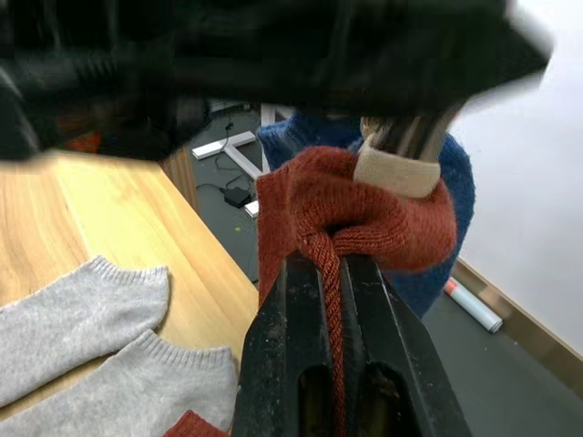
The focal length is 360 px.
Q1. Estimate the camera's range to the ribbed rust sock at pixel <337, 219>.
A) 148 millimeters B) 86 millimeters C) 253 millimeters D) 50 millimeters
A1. B) 86 millimeters

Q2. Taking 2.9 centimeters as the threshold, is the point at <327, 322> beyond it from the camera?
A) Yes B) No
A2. A) Yes

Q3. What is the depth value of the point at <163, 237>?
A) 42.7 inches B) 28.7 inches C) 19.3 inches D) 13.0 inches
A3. D) 13.0 inches

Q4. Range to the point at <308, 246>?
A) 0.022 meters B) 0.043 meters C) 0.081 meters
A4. C) 0.081 meters

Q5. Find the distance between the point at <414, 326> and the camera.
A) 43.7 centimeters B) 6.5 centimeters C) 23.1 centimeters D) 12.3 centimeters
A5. B) 6.5 centimeters

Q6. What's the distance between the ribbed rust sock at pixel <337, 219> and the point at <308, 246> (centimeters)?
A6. 1.0 centimeters.

